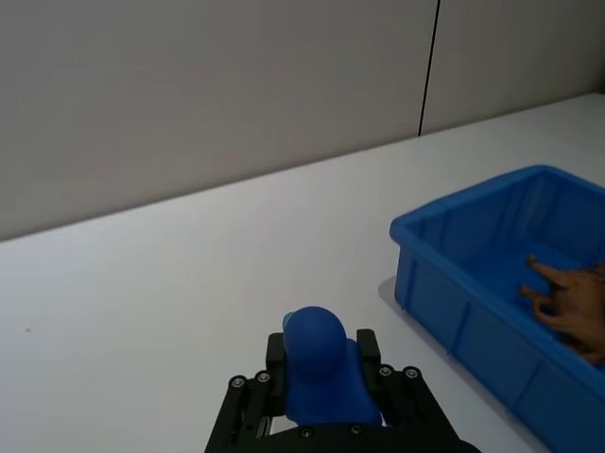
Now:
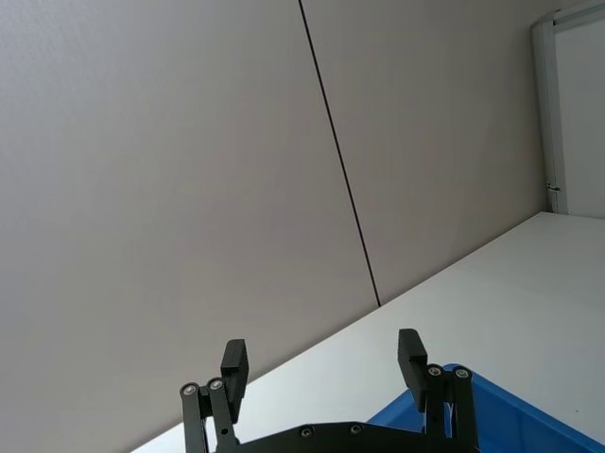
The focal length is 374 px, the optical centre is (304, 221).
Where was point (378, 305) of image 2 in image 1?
[418, 134]
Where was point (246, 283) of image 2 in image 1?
[304, 51]
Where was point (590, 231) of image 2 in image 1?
out of view
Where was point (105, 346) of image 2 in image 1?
[134, 68]
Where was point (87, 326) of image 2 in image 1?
[116, 30]
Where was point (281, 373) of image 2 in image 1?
[312, 169]
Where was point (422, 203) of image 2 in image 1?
[502, 31]
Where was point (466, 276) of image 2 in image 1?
[514, 127]
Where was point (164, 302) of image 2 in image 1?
[211, 36]
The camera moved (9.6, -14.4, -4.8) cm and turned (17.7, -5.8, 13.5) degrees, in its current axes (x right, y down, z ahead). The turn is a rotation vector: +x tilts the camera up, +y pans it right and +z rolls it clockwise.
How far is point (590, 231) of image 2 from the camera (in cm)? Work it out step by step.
Same point in image 1: out of view, so can't triangulate
Depth ≈ 64.7 cm
